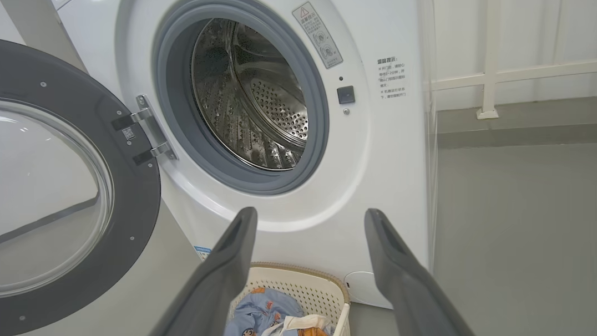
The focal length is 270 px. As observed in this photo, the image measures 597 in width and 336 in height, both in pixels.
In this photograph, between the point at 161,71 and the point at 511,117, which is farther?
the point at 511,117

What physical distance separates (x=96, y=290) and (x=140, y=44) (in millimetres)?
461

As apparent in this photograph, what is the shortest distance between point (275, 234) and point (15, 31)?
1.662 meters

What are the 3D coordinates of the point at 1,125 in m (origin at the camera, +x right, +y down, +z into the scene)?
(-0.439, -0.064, 0.396)

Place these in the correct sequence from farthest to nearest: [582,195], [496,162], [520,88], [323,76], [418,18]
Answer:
[520,88], [496,162], [582,195], [323,76], [418,18]

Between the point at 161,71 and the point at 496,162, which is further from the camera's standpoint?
the point at 496,162

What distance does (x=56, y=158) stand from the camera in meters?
0.444

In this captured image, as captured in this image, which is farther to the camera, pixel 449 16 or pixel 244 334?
pixel 449 16

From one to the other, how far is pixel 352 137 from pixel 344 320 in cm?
28.9

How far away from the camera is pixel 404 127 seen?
35.3 cm

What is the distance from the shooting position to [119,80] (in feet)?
1.739

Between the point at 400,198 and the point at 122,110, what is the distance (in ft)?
1.701

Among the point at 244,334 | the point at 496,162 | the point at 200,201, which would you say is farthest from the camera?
the point at 496,162

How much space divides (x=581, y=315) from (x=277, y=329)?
1.867ft

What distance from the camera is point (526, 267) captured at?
570 mm

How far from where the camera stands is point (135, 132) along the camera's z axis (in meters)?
0.539

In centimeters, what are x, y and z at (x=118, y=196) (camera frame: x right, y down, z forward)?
(-34.0, 5.3, 51.2)

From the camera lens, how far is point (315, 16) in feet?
1.155

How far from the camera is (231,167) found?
0.597m

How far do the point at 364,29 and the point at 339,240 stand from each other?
34.1 centimetres

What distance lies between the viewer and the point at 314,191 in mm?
492

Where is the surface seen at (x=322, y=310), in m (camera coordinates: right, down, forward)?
(0.052, 0.314, 0.573)

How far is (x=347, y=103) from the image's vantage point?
38.7 centimetres
